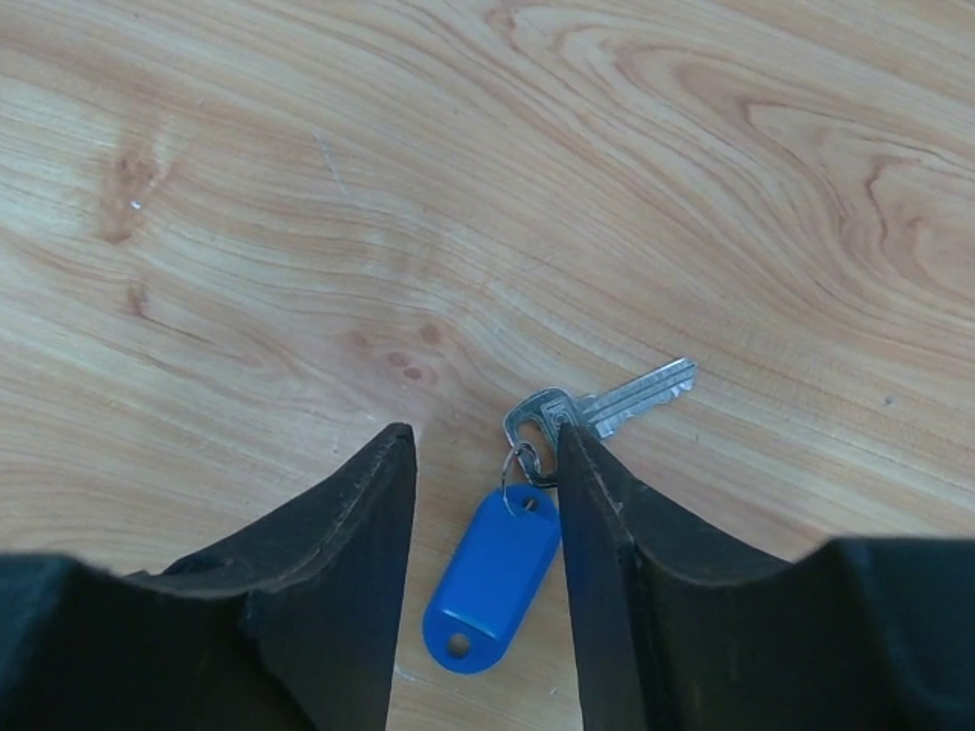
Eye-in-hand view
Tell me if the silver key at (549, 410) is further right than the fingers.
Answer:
Yes.
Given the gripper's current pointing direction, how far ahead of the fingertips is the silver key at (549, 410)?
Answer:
1.7 cm.
